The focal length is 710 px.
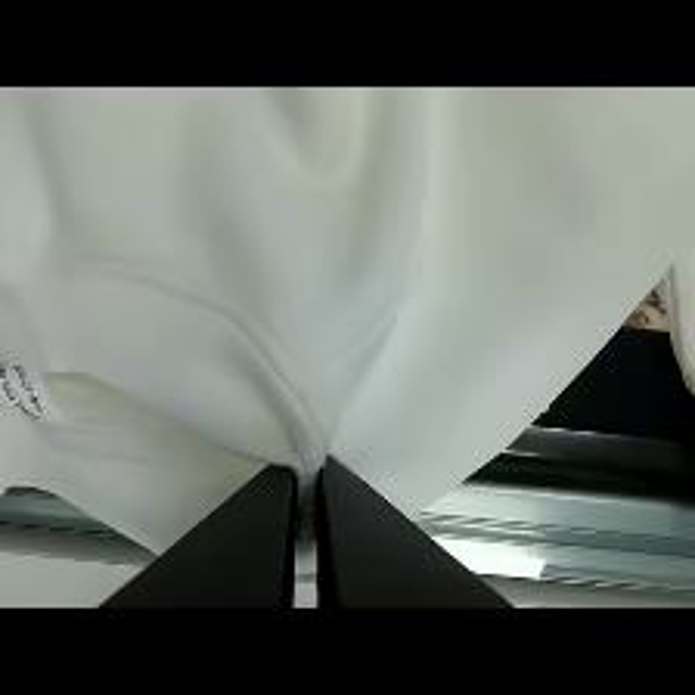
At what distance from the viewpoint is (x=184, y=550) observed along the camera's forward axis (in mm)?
133

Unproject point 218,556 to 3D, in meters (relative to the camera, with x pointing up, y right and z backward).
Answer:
(-0.032, -0.015, -0.132)

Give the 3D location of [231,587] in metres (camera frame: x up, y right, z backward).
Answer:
(-0.036, -0.012, -0.125)

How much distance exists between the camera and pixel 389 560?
0.457 feet

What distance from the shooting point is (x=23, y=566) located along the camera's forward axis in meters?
0.300

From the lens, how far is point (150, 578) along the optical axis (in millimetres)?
125

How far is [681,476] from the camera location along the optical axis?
0.273 meters

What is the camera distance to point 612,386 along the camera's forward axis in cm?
26.7

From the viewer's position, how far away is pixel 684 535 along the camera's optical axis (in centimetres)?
28.1

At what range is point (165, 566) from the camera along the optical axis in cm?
12.7

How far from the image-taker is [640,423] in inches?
10.63

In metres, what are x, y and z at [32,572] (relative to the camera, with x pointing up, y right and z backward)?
(-0.080, -0.114, -0.301)
